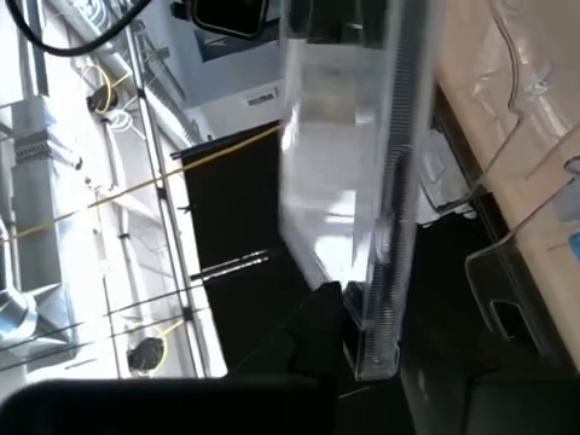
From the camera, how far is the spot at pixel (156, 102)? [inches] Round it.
170 in

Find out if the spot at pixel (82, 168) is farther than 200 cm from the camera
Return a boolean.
true

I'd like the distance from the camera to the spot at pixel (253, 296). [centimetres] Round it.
201 cm

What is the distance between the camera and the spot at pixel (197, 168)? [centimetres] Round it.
225 cm

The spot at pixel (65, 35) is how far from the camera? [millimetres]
3733 mm

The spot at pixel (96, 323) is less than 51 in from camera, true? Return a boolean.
false

